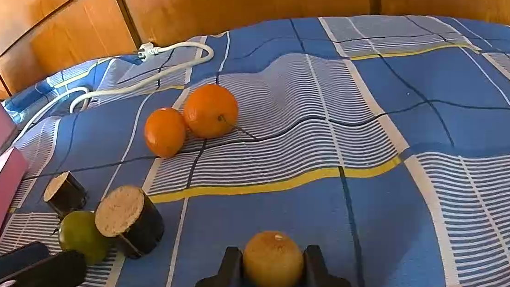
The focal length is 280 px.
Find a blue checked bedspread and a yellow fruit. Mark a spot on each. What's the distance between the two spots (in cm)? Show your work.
Blue checked bedspread: pixel (486, 180), depth ~ 12.9 cm
Yellow fruit: pixel (274, 262), depth ~ 10.7 cm
Offset in the image plane ~ 12.7 cm
Depth offset = 12.9 - 10.7 = 2.2 cm
Distance = sqrt(offset in the image plane**2 + depth offset**2) = sqrt(12.7**2 + 2.2**2) = 12.9 cm
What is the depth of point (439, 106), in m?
0.178
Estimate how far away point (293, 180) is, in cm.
16.0
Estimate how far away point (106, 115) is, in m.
0.265
